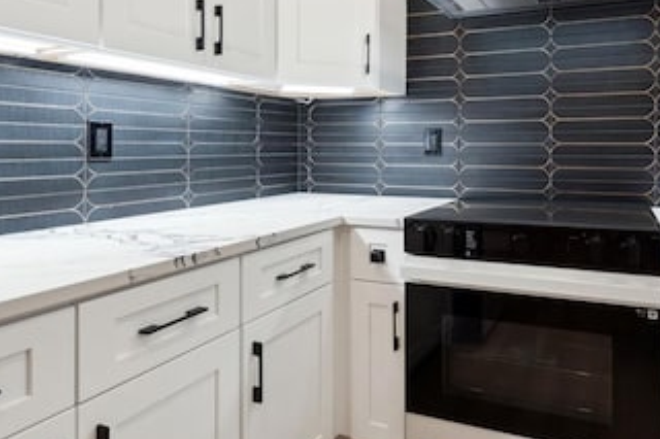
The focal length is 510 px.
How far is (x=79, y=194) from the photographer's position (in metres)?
1.72

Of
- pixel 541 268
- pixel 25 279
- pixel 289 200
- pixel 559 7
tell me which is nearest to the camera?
pixel 25 279

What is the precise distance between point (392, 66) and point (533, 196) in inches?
32.3

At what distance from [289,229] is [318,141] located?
3.46ft

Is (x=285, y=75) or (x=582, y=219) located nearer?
(x=582, y=219)

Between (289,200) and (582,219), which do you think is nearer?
(582,219)

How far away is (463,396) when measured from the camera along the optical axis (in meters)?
1.68

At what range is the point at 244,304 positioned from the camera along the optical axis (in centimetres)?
149

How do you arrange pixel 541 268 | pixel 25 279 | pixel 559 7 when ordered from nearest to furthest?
1. pixel 25 279
2. pixel 541 268
3. pixel 559 7

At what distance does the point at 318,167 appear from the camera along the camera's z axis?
102 inches

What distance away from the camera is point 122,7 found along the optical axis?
1.40 metres

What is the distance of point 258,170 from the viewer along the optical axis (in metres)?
2.39

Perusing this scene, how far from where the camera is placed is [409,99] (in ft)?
7.56

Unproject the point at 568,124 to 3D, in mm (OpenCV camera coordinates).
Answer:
(994, -395, 1947)

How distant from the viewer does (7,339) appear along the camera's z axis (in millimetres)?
967

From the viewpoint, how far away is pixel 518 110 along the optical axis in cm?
205

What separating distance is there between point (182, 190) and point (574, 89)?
1.60m

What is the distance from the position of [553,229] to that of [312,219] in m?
0.78

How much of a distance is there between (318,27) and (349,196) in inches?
32.0

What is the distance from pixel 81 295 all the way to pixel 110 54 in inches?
28.2

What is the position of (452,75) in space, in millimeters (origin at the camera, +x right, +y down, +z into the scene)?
(564, -660, 2183)

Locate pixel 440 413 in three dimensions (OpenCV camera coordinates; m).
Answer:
(0.38, 0.61, 1.72)

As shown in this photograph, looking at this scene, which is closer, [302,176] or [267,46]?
[267,46]
